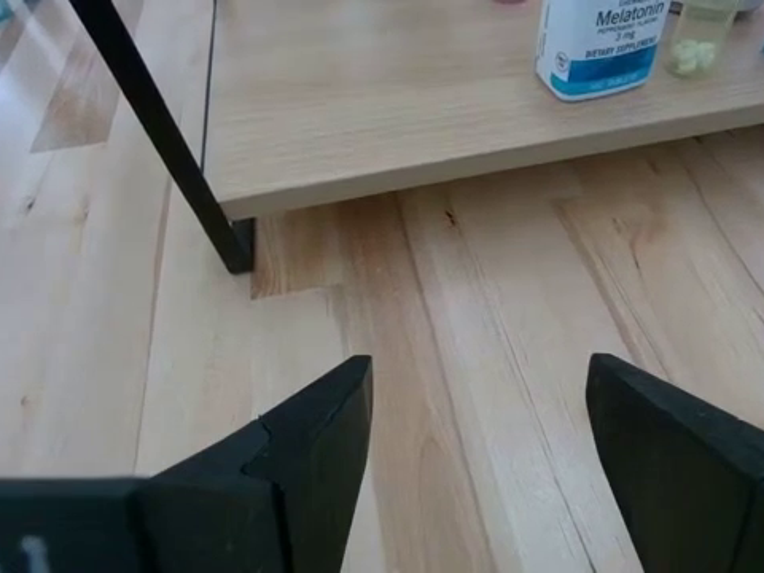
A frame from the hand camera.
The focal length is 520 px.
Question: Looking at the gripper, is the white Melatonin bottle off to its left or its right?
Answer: right

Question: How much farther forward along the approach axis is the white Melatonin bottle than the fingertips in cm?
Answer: 14.7 centimeters

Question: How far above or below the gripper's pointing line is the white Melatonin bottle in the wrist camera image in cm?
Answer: up by 7.5 centimeters

